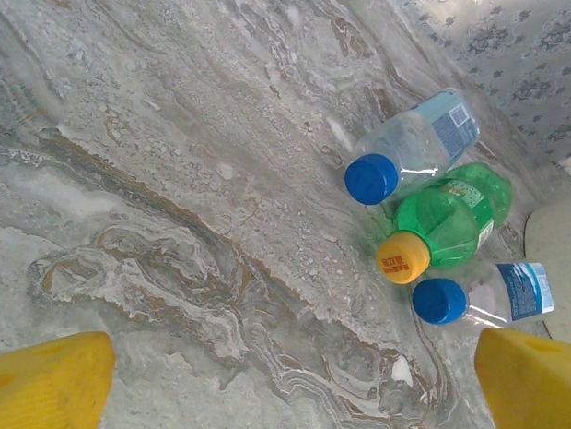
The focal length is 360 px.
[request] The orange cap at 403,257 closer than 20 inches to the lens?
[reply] Yes
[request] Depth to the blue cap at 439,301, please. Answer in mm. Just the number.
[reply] 235
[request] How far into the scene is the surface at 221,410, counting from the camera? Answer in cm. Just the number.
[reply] 17.0
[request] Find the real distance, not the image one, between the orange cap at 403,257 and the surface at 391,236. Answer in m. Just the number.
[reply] 0.017
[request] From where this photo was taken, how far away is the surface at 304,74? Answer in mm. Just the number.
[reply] 284
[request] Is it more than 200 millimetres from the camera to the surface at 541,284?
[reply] Yes
